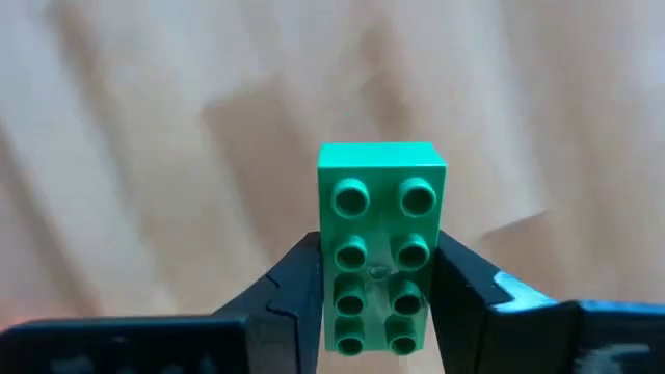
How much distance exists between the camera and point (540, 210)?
159 mm

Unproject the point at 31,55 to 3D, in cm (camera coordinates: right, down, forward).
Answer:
(-13.6, -5.8, 14.8)

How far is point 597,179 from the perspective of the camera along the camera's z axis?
0.511 feet

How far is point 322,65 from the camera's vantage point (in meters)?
0.15

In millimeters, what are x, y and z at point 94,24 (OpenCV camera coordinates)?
(-106, -71, 145)

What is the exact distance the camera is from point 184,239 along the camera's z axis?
16.2cm

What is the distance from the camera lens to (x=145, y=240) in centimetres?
16.3

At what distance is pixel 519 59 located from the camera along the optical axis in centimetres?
14.6

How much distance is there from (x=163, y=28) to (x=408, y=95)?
0.11m

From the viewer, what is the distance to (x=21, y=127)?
0.503 ft

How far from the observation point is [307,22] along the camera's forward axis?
14.4 centimetres

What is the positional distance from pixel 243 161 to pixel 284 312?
10.7 centimetres

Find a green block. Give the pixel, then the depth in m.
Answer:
(379, 244), 0.090 m

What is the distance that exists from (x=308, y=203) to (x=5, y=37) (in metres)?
0.15

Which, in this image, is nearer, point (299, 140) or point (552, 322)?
point (552, 322)

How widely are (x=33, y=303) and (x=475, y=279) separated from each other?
21.2cm

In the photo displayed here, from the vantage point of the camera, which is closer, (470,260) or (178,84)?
(470,260)

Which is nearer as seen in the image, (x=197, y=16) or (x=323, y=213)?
(x=323, y=213)
